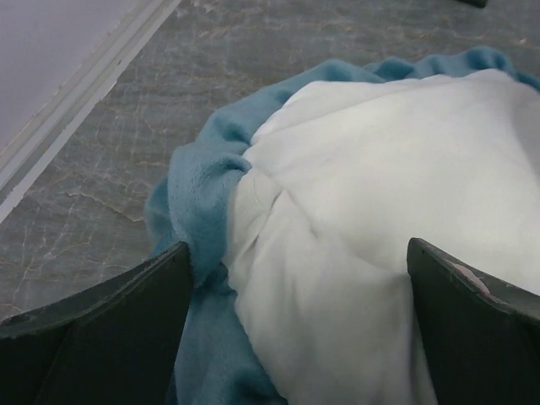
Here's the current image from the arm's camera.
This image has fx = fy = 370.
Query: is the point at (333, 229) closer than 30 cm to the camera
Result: Yep.
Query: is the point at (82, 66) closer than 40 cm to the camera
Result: Yep.
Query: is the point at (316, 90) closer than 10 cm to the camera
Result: Nope.
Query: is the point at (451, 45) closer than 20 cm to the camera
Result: Nope.
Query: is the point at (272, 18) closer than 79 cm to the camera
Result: Yep.
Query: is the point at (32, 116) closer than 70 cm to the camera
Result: Yep.
